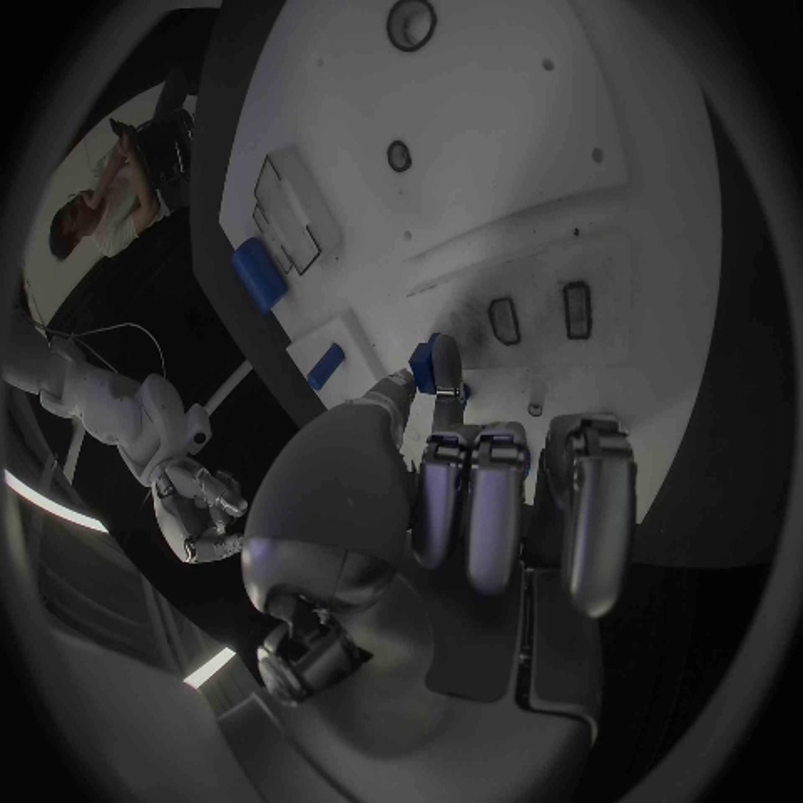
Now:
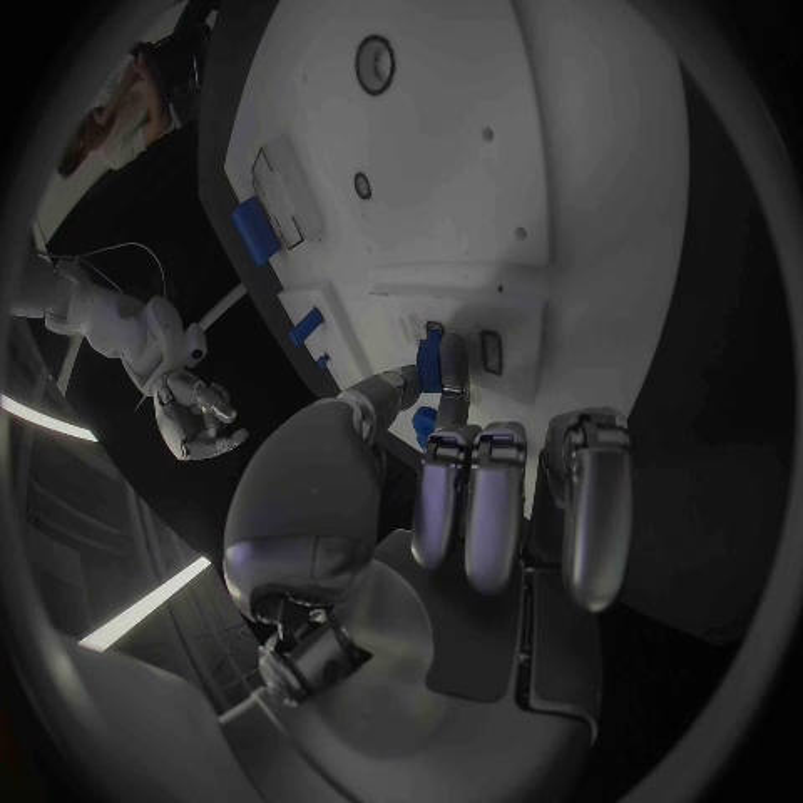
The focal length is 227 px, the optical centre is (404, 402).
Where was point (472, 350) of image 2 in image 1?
[552, 319]
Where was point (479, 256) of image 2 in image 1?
[555, 193]
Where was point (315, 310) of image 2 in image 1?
[333, 347]
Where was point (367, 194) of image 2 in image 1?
[405, 165]
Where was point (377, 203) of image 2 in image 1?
[418, 171]
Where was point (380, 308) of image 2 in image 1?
[424, 310]
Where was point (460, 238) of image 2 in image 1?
[531, 178]
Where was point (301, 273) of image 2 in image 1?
[313, 311]
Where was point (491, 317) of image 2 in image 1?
[574, 265]
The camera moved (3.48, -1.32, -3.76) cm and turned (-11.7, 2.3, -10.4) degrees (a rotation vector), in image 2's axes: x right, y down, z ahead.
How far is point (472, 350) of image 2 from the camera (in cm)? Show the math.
Match in image 1: (552, 319)
Lens distortion: too large to triangulate
Depth ≈ 12.5 cm
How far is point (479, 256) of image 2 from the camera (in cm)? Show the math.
Match in image 1: (555, 193)
Lens distortion: too large to triangulate
Depth ≈ 8.7 cm
